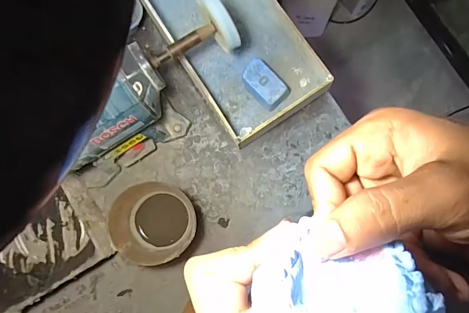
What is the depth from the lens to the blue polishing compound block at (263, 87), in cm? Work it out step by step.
Edge pixels: (246, 66), (281, 102)
True size parallel to the image plane ≈ 8.6 cm
Apparent size = √((281 − 246)² + (102 − 66)²) = 50 px
Focal length ≈ 340 px
Depth = focal length × true size ÷ apparent size = 340 × 8.6 ÷ 50 = 58.5 cm
